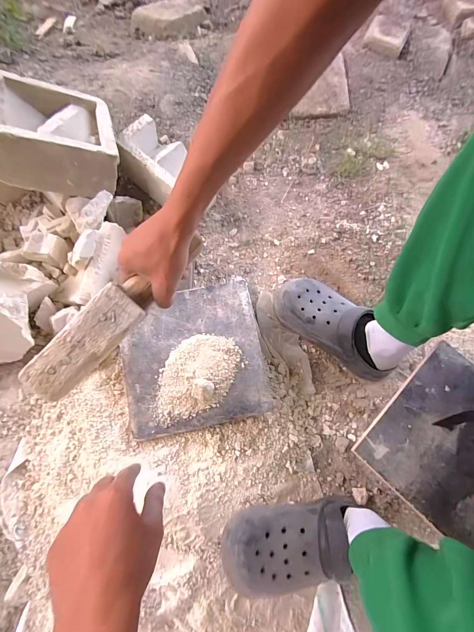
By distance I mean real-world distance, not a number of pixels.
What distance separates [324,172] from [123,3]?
108.3 centimetres

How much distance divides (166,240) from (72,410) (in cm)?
36.6

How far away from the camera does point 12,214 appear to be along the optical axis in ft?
2.205

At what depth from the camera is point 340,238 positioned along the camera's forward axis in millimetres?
692

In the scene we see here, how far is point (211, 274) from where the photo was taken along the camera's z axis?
65.5 cm

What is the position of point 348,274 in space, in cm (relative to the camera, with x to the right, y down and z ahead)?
(24.3, -8.6, 66.0)

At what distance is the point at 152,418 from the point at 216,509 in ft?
0.581

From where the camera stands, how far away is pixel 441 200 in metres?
0.303

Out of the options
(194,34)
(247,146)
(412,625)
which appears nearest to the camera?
(412,625)

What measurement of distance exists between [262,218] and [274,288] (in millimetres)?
178

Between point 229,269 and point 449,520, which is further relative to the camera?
point 229,269

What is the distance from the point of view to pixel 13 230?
67.0cm

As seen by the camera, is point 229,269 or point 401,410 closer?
point 401,410

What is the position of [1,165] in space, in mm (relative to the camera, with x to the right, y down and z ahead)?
(-396, -249, 520)

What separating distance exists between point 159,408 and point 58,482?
188 mm

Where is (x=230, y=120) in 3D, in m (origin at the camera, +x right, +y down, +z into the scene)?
(-0.005, -0.156, 0.252)

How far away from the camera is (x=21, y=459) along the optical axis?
490mm

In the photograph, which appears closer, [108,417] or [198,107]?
[108,417]

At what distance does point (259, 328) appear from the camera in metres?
0.609

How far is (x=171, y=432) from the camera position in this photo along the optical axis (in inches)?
19.18

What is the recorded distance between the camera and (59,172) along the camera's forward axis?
561 millimetres

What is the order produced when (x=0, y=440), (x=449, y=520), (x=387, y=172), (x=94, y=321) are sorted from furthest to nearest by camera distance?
(x=387, y=172) → (x=0, y=440) → (x=449, y=520) → (x=94, y=321)

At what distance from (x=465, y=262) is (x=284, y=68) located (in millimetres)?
236
